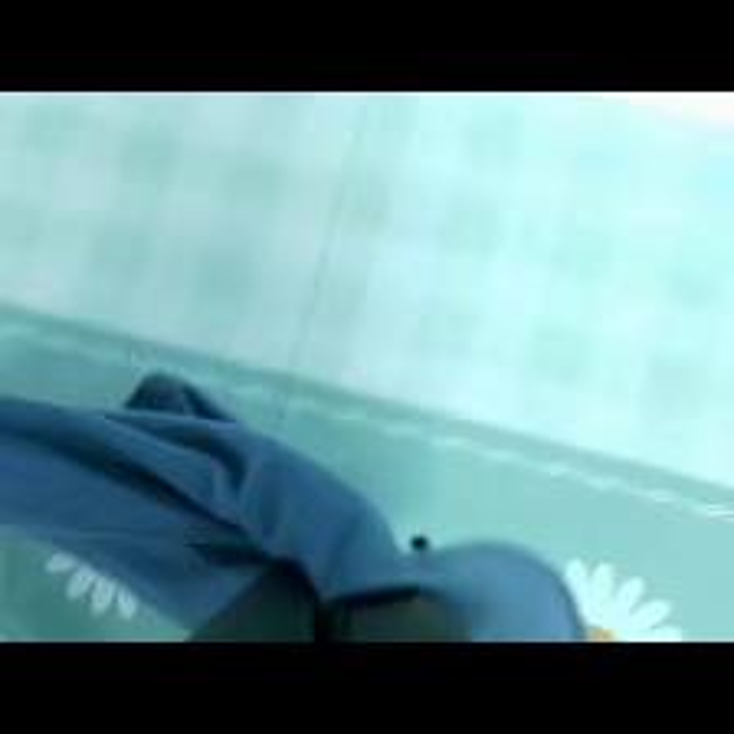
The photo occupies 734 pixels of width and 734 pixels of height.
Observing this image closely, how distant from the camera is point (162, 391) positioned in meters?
0.53

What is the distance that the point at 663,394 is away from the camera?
0.51 meters

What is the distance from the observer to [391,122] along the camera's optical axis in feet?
1.82

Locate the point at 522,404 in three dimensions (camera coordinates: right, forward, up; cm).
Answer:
(14.0, 51.7, 0.3)

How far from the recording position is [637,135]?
0.55 m

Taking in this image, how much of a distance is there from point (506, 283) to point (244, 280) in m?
0.19

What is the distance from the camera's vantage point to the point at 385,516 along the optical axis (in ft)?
1.67

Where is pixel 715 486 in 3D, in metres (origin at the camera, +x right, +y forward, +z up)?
(0.264, 0.502, -0.051)

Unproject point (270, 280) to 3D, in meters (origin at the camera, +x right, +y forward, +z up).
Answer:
(-0.035, 0.541, 0.093)

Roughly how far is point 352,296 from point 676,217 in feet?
0.78

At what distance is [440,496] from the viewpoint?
0.51 metres

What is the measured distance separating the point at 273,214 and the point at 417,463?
0.684 feet

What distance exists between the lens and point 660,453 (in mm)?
507

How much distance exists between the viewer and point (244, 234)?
54.7cm

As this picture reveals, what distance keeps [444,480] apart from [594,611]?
12.8 centimetres

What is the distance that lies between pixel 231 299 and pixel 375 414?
13.2 cm

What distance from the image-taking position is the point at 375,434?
51.9cm

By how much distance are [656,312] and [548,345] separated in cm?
7.9
